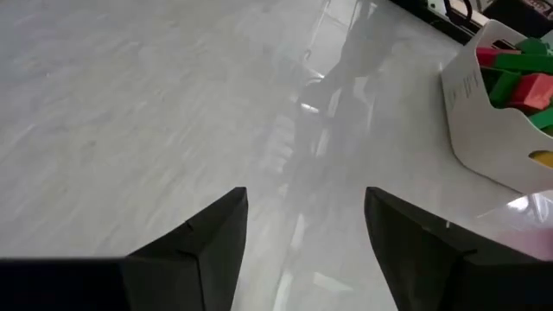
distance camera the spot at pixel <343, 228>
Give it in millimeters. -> Approximately 233 mm.
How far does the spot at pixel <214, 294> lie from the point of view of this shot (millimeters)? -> About 70 mm from the camera.
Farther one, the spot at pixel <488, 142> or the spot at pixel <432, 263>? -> That would be the spot at pixel <488, 142>.
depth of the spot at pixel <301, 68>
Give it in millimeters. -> Approximately 314 mm.
